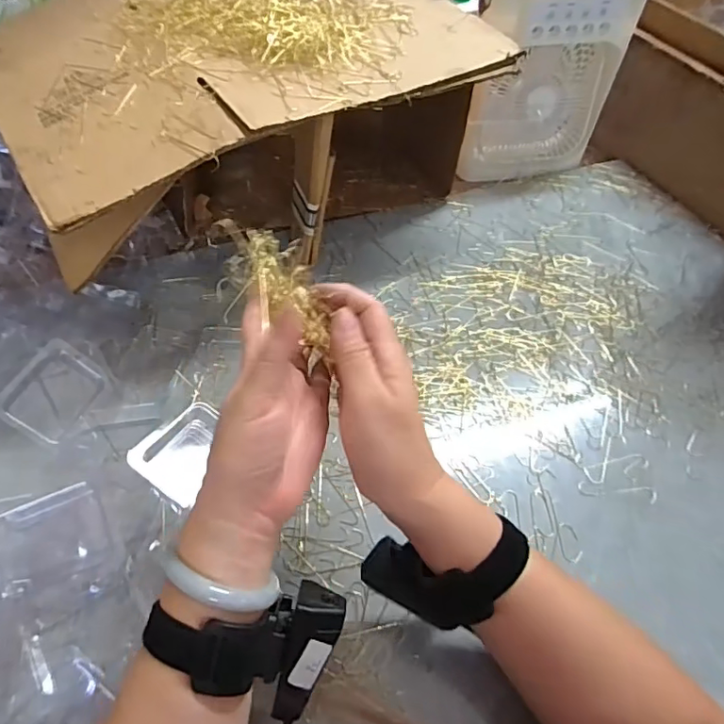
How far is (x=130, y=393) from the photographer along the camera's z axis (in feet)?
1.665

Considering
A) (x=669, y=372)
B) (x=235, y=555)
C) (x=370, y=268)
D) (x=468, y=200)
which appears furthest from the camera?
(x=468, y=200)

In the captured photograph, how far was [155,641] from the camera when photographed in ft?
0.925

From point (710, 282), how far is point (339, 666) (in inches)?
24.20

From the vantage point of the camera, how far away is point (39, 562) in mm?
411

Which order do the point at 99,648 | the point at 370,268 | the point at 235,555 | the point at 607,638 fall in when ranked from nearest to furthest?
the point at 235,555
the point at 607,638
the point at 99,648
the point at 370,268

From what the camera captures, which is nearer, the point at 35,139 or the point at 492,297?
the point at 35,139

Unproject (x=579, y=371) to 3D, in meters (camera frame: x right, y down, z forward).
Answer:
(0.220, 0.009, 0.577)

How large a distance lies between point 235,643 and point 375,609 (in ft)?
0.510

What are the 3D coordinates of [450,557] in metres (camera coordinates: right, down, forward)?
(0.049, 0.113, 0.319)

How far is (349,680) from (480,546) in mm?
157

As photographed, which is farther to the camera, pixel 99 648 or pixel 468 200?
pixel 468 200

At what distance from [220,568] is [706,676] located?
0.370 m

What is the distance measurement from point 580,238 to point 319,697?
61.1 centimetres

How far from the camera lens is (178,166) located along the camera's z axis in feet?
1.353

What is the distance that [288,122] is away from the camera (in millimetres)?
448

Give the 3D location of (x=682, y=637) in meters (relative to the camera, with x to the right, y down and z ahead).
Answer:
(0.234, 0.204, 0.427)

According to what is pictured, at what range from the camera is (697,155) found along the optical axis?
0.766m

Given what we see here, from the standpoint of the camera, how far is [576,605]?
0.324 metres

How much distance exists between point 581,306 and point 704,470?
0.212m

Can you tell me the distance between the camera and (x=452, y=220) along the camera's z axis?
0.726m

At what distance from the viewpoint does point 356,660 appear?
0.390 metres
